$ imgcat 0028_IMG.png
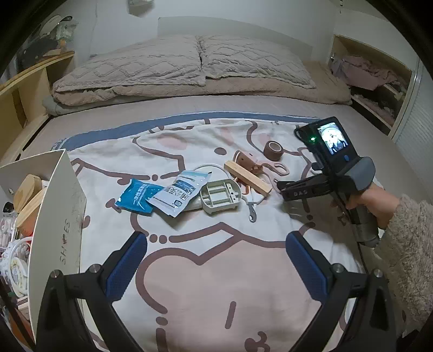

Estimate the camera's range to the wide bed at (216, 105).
I'd say 0.553 m.

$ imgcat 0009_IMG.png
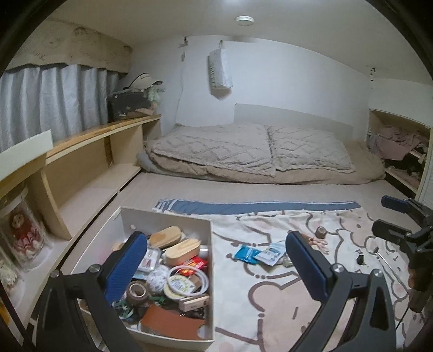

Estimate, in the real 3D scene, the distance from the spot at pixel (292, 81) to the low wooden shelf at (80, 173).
About 1.533 m, straight-line.

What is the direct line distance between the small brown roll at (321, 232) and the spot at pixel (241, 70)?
Straight line: 1.145 m.

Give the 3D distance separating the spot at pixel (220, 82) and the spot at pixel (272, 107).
Approximately 0.436 m.

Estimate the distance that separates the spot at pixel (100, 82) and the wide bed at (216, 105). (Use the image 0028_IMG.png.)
Approximately 0.504 m.

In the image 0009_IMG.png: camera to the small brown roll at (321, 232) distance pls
Approximately 0.475 m.

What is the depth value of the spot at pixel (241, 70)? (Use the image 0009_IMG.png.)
That's 0.993 m.

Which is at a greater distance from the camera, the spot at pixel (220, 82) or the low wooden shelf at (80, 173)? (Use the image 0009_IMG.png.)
My answer is the spot at pixel (220, 82).

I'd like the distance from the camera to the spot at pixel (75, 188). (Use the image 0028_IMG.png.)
Close to 0.196 m.

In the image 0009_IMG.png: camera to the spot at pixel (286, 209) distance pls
0.641 m, roughly.

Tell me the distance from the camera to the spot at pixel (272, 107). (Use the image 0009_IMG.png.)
Its depth is about 1.106 m.

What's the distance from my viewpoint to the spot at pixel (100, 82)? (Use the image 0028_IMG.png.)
0.465 m from the camera.

